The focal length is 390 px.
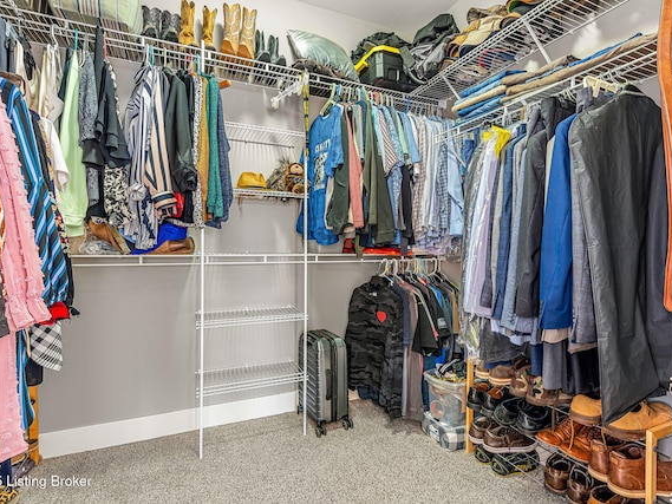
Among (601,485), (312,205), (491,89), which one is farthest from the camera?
(312,205)

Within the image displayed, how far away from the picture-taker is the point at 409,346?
2333 mm

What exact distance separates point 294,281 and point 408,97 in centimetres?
152

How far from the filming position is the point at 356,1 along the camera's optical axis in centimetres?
260

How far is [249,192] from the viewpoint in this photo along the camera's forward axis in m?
2.20

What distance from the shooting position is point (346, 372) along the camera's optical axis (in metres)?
2.32

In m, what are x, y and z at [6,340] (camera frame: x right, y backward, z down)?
(-0.82, -0.96, 0.22)

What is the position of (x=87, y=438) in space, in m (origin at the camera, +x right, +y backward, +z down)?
(-1.33, -2.07, 1.00)

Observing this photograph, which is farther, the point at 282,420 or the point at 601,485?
the point at 282,420

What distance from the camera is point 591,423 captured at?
4.47 feet

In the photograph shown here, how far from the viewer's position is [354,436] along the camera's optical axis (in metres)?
2.20

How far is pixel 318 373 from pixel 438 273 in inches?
43.2

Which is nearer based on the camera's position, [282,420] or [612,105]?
[612,105]

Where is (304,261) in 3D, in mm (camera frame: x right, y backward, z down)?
(-200, -2420, 59)

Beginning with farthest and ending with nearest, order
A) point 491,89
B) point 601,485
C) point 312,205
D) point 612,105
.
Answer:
1. point 312,205
2. point 491,89
3. point 601,485
4. point 612,105

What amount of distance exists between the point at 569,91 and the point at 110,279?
7.82ft

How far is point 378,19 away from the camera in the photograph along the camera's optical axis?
9.24 ft

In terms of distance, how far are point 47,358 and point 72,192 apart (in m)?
0.73

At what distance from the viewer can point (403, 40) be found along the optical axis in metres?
2.77

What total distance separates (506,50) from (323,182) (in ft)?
4.01

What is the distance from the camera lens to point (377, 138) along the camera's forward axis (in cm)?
225

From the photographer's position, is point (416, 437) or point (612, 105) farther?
point (416, 437)

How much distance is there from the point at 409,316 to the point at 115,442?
5.88 feet
